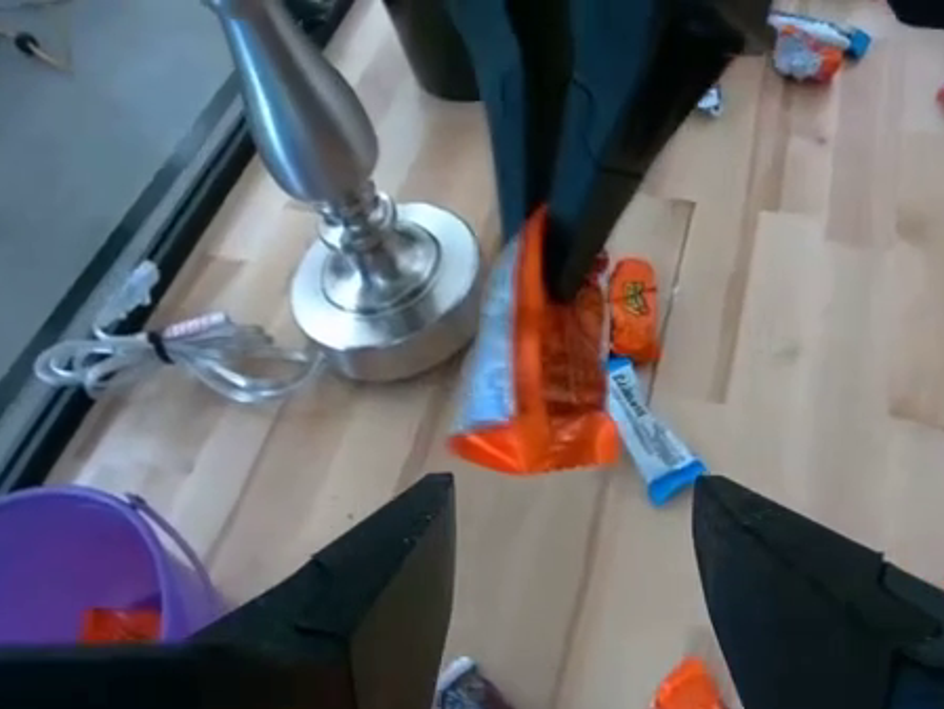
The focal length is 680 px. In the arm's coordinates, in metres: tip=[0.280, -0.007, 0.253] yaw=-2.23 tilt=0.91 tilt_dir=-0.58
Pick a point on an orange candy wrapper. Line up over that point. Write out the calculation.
Orange candy wrapper: at (535, 428)
Going straight down, the gripper lands at: (593, 706)
Gap right in the image ≈ -0.008 m
Gap up in the image ≈ 0.025 m
Image right, in the arm's axes = (cos(yaw), sin(yaw)) = (cos(-2.23), sin(-2.23)) = (-0.612, -0.790)
Image up, in the arm's axes = (-sin(yaw), cos(yaw)) = (0.790, -0.612)
Move = gap right × image right + gap up × image up = -0.008 × (-0.612, -0.790) + 0.025 × (0.790, -0.612) = (0.025, -0.009) m
Target = tip + move = (0.280, -0.007) + (0.025, -0.009) = (0.305, -0.016) m
Length of the move = √(0.025² + (-0.009)²) = 0.027 m
Lined up before moving (within 0.02 m)? 0.027 ≥ 0.02, so no
